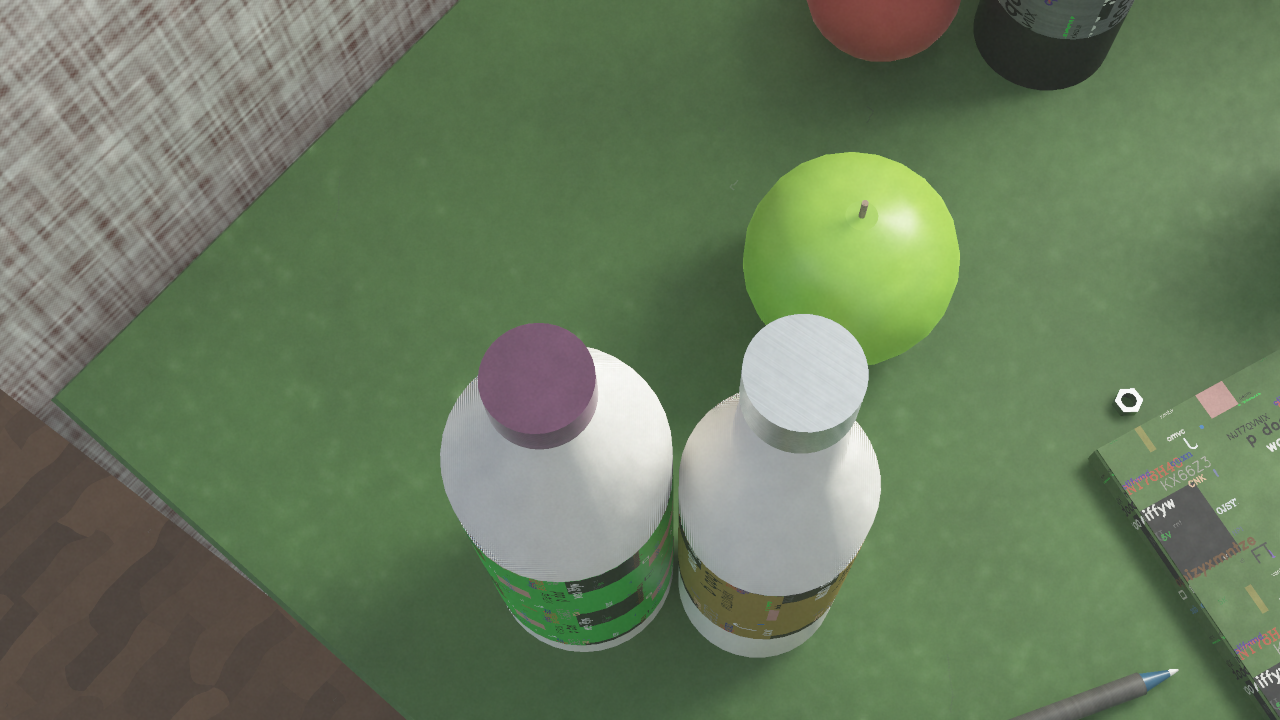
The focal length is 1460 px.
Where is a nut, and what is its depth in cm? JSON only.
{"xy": [1130, 395], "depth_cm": 58.2}
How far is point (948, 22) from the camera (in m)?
0.61
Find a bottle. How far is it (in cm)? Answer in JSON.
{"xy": [564, 487], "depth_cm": 39.6}
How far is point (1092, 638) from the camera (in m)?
0.55
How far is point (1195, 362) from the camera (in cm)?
59.0
